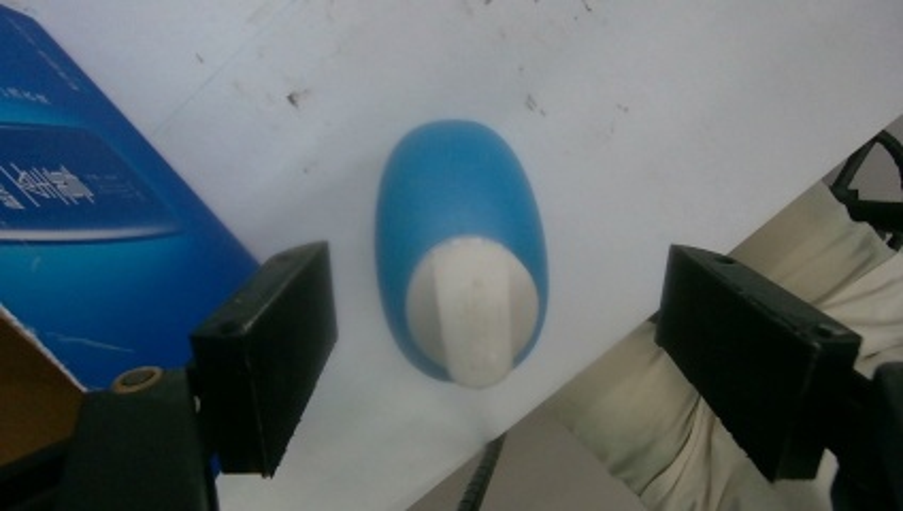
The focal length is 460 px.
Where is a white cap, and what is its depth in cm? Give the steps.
Pixel: (471, 290)
Opposite edges: (424, 259), (517, 352)
Span in pixels = sqrt((517 - 424)^2 + (352 - 259)^2) = 132 px
Actual span: about 3.2 cm
Depth = focal length * actual span / span in pixels = 460 * 3.2 / 132 = 11.2 cm
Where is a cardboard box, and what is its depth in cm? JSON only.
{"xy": [124, 262], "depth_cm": 18.9}
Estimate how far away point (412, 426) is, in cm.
32.1
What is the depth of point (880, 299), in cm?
41.9
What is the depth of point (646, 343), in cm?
46.1
